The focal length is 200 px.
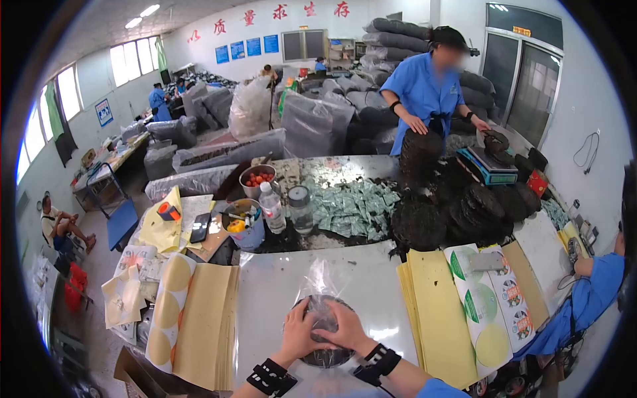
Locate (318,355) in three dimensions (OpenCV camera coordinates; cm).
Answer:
(-2.2, 35.3, 40.5)

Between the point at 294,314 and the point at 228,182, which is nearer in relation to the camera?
the point at 294,314

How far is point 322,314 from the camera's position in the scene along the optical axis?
43.0 centimetres

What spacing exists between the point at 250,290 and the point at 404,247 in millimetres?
529

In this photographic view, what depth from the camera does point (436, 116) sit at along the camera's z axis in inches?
38.43

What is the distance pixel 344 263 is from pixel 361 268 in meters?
0.06

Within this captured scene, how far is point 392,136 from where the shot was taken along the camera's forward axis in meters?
1.65

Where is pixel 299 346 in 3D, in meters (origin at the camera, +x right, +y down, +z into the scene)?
(-0.062, 0.299, 0.373)

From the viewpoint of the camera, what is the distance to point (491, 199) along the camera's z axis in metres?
0.63

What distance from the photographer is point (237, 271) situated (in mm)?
601

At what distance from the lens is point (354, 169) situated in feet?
3.33

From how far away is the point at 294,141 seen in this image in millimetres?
1795

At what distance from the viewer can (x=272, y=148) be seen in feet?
3.32

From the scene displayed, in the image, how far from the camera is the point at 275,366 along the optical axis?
1.091 ft

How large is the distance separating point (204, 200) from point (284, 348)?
2.375 ft

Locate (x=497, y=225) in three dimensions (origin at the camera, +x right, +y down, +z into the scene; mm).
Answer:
(687, 60, 611)

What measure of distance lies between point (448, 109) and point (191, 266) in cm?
144.1

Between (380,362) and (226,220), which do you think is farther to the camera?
(226,220)

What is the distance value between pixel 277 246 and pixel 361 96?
5.825 feet

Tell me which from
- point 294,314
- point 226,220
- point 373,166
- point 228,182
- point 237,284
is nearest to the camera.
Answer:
point 294,314

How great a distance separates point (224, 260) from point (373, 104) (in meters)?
1.69

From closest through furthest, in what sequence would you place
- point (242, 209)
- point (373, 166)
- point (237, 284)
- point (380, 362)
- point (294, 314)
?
point (380, 362) < point (294, 314) < point (237, 284) < point (242, 209) < point (373, 166)
